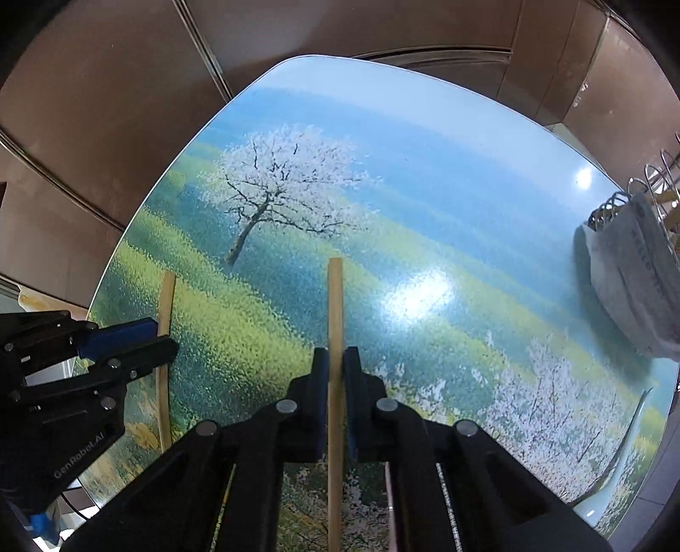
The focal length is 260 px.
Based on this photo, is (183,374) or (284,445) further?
(183,374)

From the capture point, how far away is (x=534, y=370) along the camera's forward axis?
4.35 inches

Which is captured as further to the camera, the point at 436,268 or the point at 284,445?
the point at 436,268

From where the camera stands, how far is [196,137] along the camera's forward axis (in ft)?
0.614

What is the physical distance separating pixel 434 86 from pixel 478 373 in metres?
0.239

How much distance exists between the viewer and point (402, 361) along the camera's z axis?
0.401 ft

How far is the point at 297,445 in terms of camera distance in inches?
2.50

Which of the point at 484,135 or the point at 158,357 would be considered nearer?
the point at 158,357

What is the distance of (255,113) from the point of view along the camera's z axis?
0.185 metres

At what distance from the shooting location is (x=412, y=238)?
0.139 m

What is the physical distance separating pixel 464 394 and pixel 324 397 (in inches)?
3.06

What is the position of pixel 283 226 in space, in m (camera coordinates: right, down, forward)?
(-0.031, -0.035, 0.149)

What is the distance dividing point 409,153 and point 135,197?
0.354 meters

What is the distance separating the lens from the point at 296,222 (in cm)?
14.9

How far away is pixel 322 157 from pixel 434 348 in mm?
137

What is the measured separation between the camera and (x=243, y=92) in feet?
0.653

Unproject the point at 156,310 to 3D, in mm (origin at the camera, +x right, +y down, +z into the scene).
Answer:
(-121, 16, 145)
